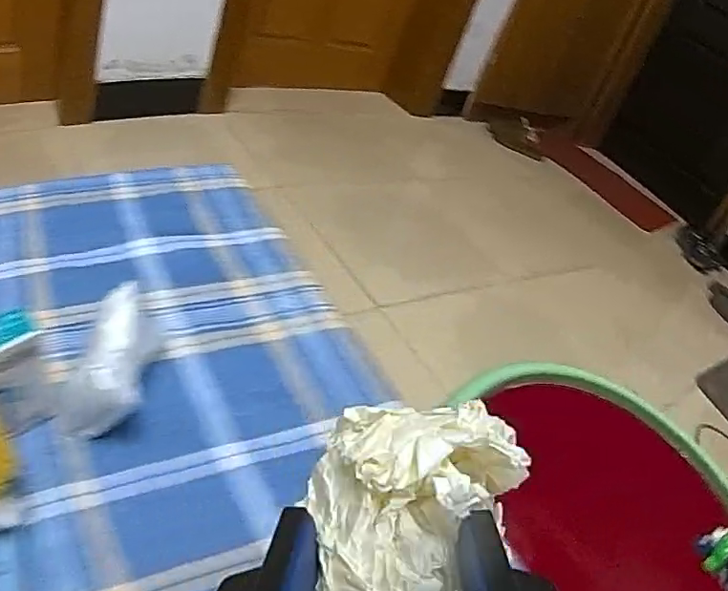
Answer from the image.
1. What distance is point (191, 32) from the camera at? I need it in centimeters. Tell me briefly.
Point (191, 32) has a depth from the camera of 158.3 centimeters.
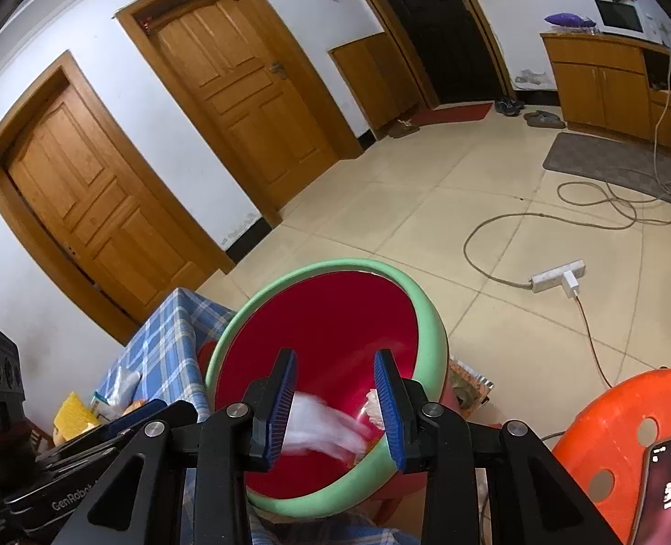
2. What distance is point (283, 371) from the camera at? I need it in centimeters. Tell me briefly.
Point (283, 371) has a depth from the camera of 9.9 centimeters.
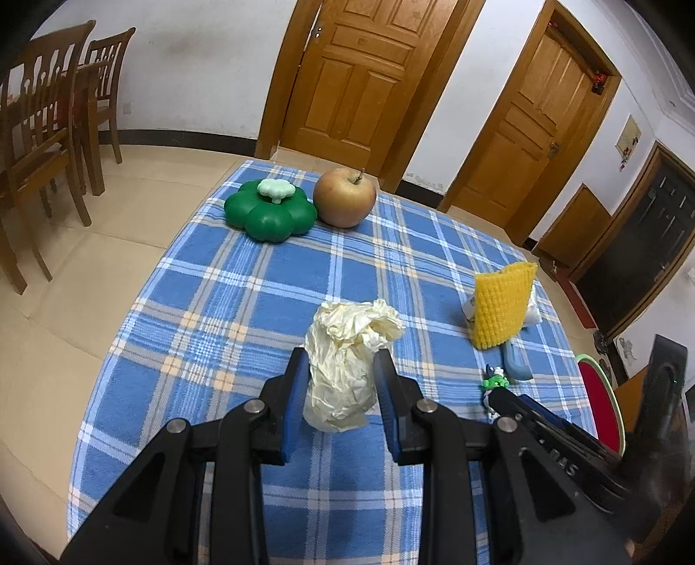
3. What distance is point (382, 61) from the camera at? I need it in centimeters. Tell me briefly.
Point (382, 61) has a depth from the camera of 125.3 centimeters.
